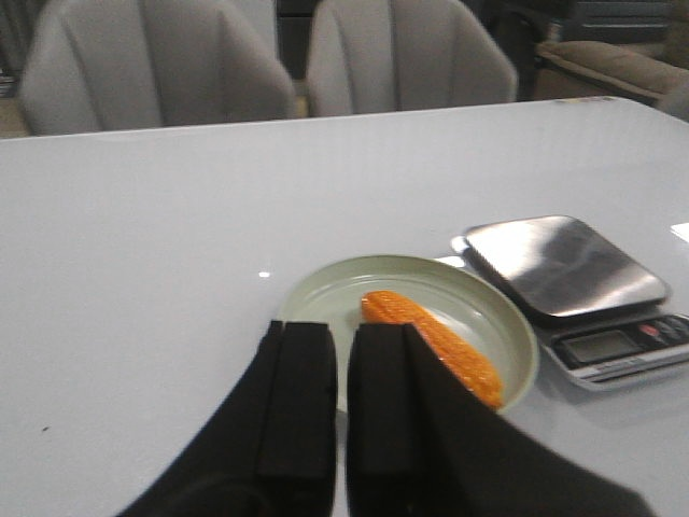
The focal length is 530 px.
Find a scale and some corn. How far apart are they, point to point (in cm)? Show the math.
Scale: pixel (589, 301), depth: about 43.3 cm
Corn: pixel (381, 306), depth: about 41.4 cm
Gap across the image: about 17.0 cm
Depth gap = 43.3 - 41.4 = 1.9 cm
Total distance = sqrt(gap across the image^2 + depth gap^2) = sqrt(17.0^2 + 1.9^2) = 17.1 cm
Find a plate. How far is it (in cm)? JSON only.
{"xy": [467, 304], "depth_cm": 46.3}
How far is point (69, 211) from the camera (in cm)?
60.7
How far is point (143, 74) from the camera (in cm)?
106.6
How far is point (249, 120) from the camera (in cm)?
109.3
